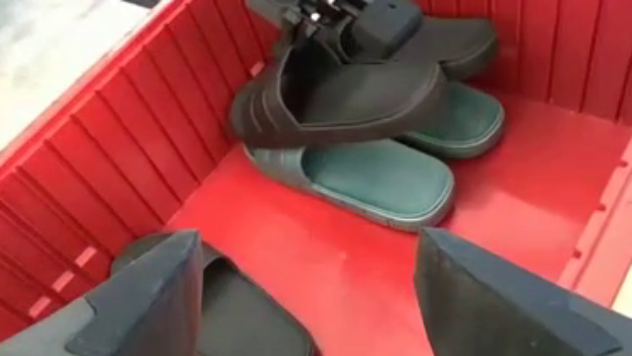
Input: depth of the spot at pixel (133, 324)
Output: Looks like 6.4 centimetres.
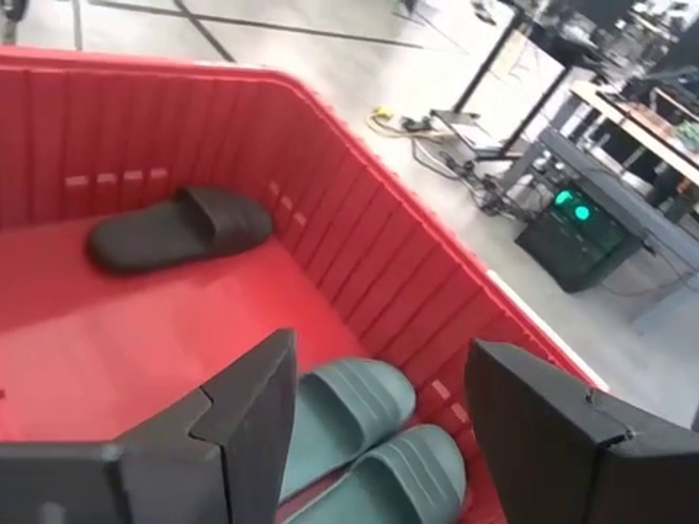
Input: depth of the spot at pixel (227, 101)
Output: Looks like 56.3 centimetres.
